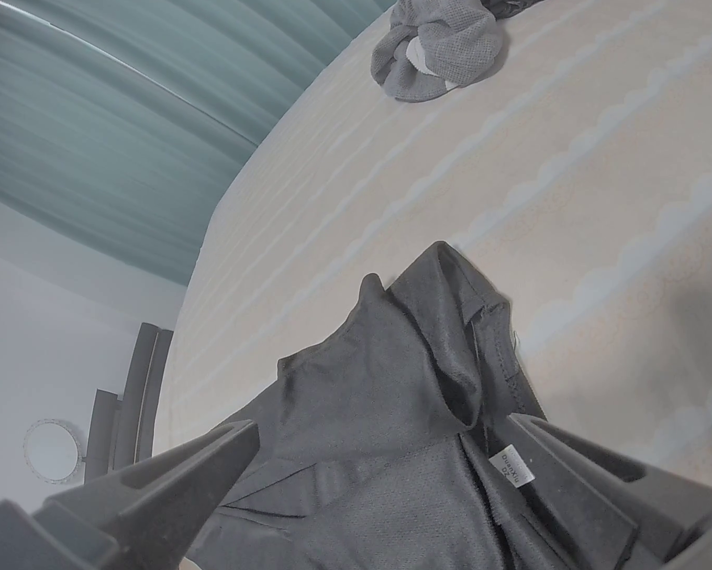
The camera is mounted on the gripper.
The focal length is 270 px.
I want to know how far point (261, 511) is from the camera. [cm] 20.2 cm.
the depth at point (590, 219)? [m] 0.113 m.
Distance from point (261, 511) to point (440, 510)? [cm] 19.3 cm.
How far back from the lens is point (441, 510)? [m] 0.103 m.
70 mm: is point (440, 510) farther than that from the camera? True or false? True.
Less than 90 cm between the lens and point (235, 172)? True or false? False.
